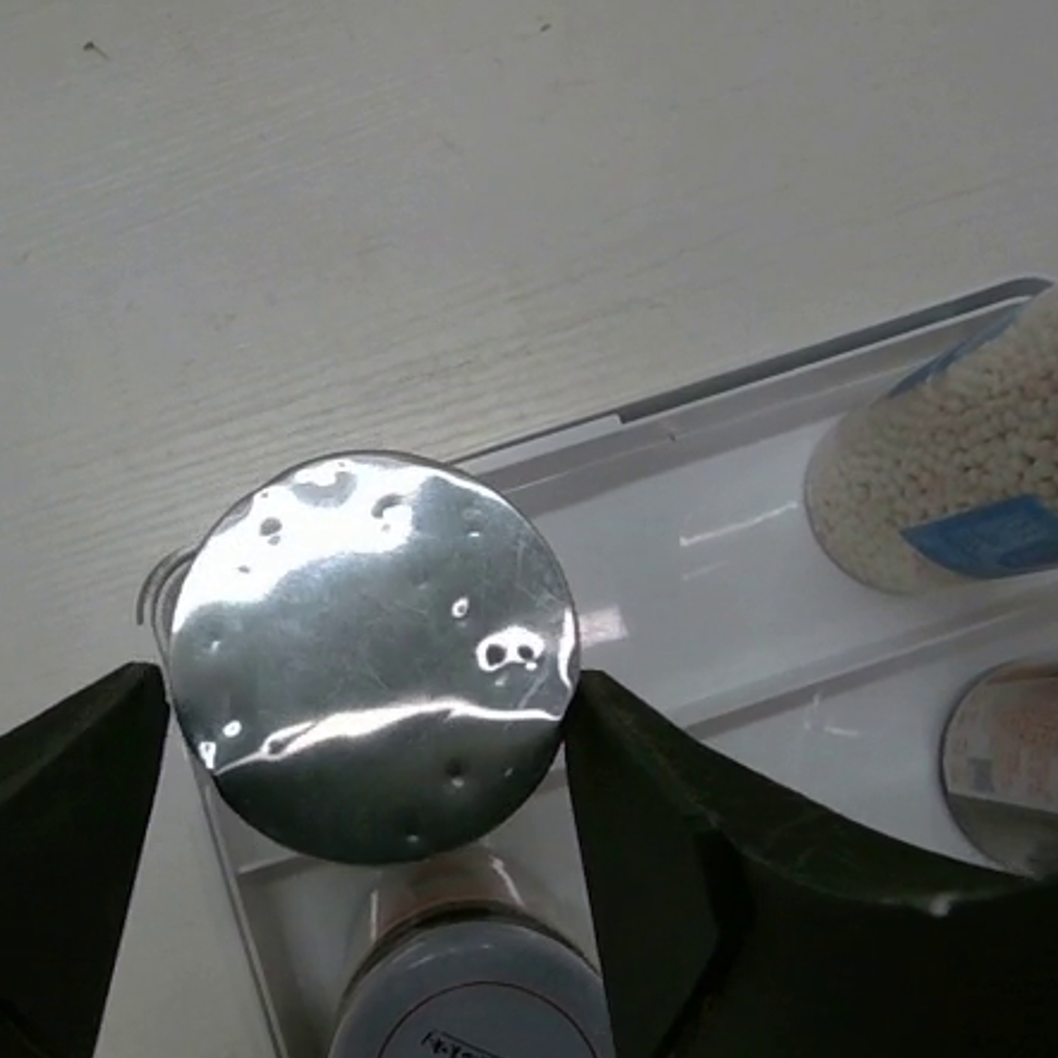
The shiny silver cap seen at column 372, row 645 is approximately 5.6 cm in width.
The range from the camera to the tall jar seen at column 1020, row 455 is 18.9 cm.
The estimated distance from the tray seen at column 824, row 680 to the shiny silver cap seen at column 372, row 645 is 19.9 cm.
